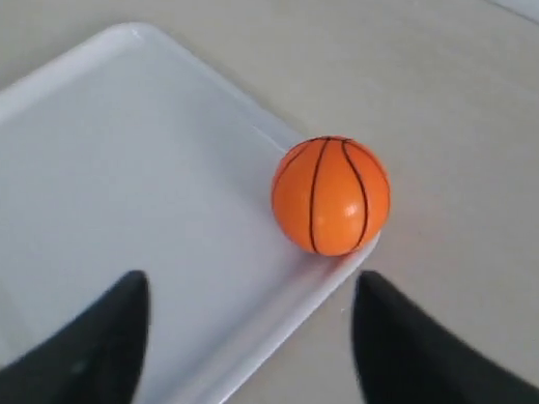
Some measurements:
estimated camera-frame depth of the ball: 0.219 meters
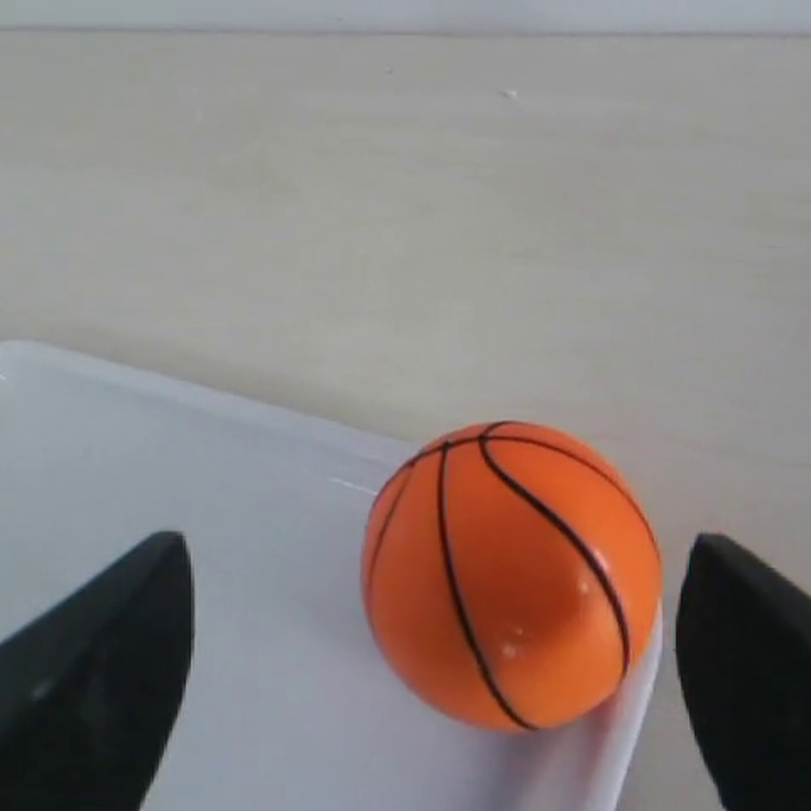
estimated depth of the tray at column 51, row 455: 0.271 meters
